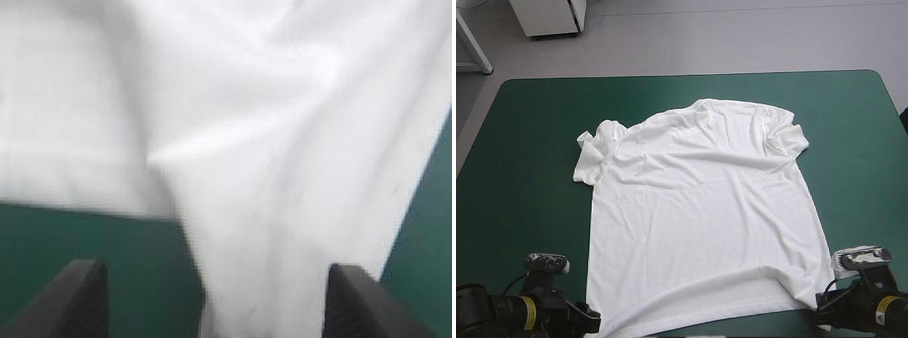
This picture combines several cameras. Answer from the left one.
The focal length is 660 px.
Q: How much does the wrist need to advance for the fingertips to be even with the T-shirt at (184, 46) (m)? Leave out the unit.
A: 0.103
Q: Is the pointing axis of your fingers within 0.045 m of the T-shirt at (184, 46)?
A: yep
